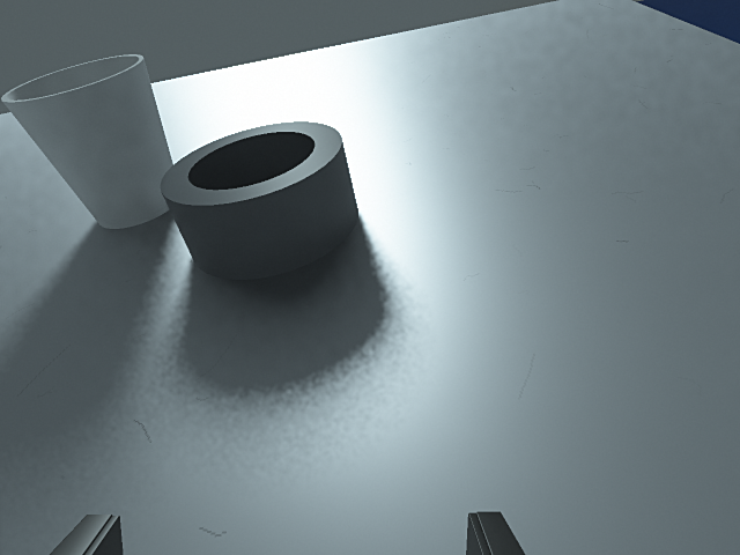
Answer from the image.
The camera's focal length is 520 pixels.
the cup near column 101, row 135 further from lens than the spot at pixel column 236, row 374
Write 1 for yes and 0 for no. 1
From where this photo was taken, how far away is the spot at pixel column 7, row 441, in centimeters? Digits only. 22.6
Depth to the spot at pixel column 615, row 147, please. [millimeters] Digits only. 336
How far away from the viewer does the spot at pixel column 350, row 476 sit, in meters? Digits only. 0.181
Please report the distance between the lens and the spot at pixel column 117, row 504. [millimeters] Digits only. 190
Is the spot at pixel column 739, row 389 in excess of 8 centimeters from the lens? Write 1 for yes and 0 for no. 1
